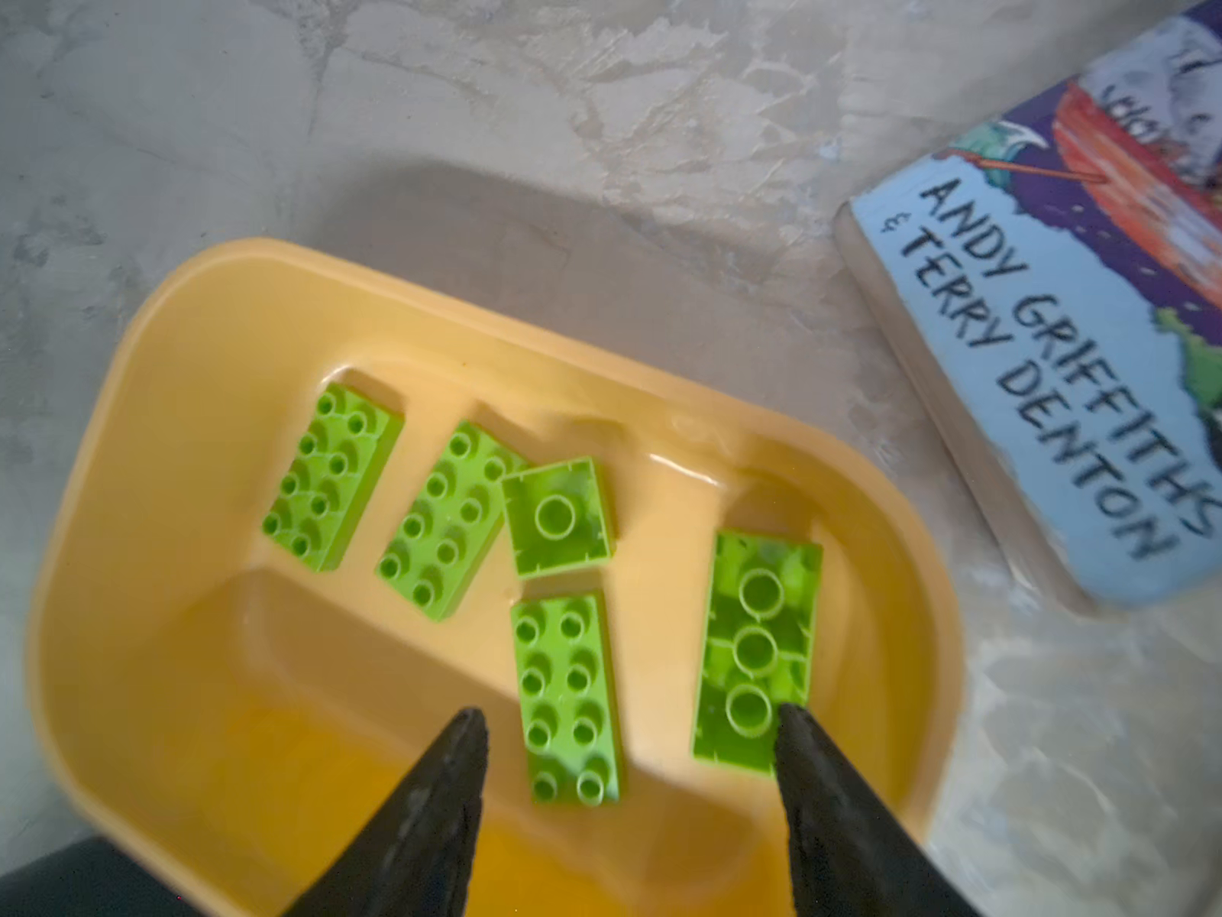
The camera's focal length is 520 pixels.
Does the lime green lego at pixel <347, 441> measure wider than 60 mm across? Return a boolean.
False
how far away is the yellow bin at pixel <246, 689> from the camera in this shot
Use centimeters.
20.1 cm.
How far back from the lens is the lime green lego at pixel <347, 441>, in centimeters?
20.3 cm.
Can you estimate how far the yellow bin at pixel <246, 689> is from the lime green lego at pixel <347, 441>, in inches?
3.9 in.
